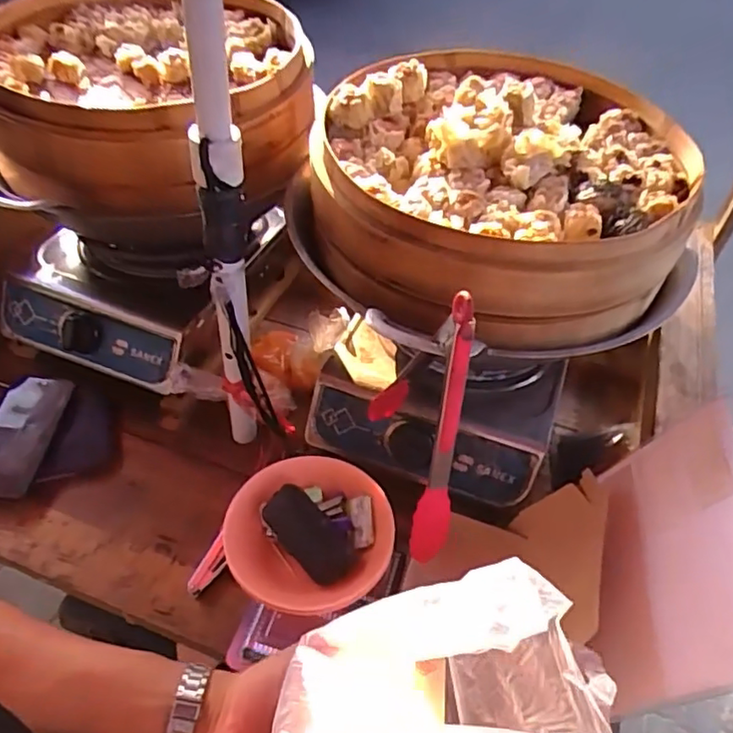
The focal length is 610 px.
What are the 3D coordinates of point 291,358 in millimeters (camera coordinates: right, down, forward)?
(-109, -11, 885)

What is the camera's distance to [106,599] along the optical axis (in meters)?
0.640

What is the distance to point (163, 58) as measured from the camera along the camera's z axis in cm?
77.1

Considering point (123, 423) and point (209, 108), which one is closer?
point (209, 108)

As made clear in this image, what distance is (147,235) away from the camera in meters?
0.701

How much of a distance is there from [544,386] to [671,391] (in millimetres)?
140

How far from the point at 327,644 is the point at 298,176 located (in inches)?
20.33

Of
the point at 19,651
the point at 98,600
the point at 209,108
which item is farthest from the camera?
the point at 98,600

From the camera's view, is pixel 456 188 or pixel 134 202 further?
pixel 134 202

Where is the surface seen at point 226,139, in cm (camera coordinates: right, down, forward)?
(-11.2, -18.1, 49.6)

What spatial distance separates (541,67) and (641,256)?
33.8 centimetres

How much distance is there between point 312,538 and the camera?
634mm

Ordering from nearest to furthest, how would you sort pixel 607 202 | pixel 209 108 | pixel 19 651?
1. pixel 19 651
2. pixel 209 108
3. pixel 607 202

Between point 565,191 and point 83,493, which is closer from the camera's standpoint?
point 565,191

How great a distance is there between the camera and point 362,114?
0.646 m

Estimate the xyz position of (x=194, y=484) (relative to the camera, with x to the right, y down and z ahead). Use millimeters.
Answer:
(-215, 148, 755)

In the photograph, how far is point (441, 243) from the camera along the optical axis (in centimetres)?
52.3

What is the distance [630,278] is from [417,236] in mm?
196

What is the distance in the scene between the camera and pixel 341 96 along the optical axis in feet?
2.106

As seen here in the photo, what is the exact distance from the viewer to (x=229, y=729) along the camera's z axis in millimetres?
406

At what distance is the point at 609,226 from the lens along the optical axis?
568mm

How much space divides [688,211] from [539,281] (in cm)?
16.6

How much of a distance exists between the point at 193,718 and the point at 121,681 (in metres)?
0.059
